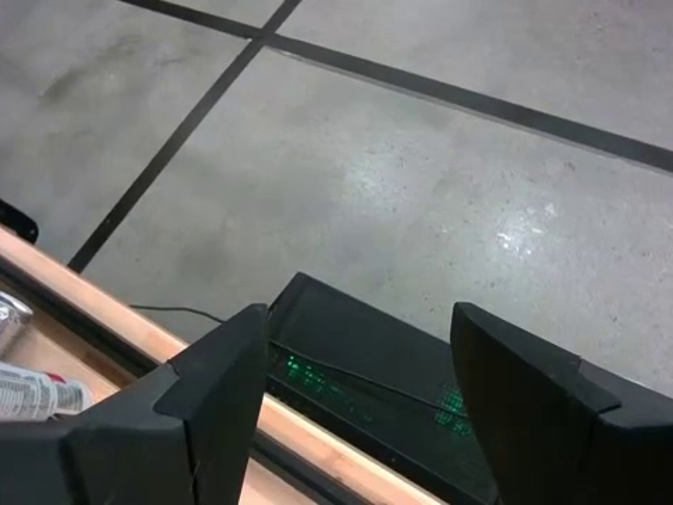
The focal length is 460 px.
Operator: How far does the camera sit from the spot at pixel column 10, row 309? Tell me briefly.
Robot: The spot at pixel column 10, row 309 has a depth from the camera of 0.395 meters.
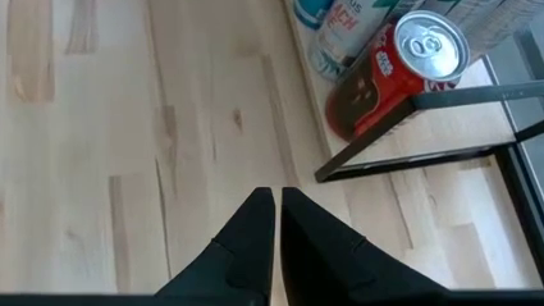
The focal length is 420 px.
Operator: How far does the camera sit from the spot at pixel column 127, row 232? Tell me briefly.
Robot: The spot at pixel column 127, row 232 has a depth from the camera of 0.361 meters.
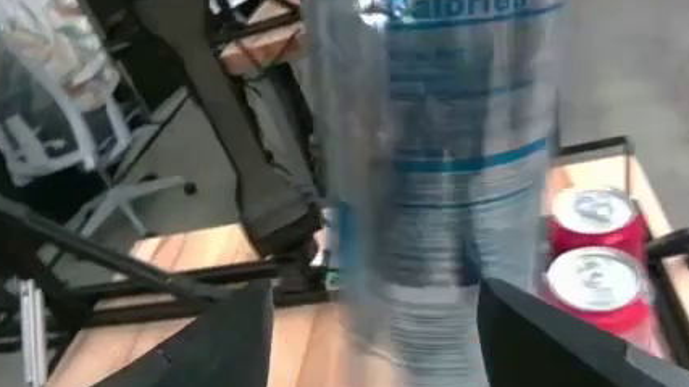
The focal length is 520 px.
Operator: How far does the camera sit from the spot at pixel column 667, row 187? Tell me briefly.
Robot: The spot at pixel column 667, row 187 has a depth from the camera of 1.756 meters.
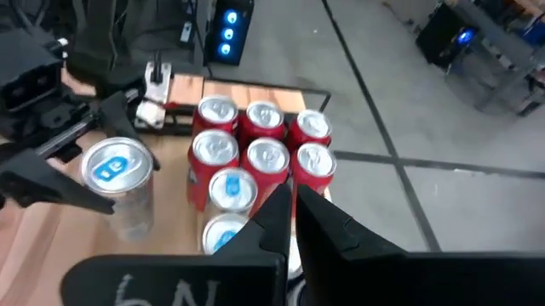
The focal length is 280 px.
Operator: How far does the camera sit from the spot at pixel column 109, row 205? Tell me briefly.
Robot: The spot at pixel column 109, row 205 has a depth from the camera of 0.218 meters.
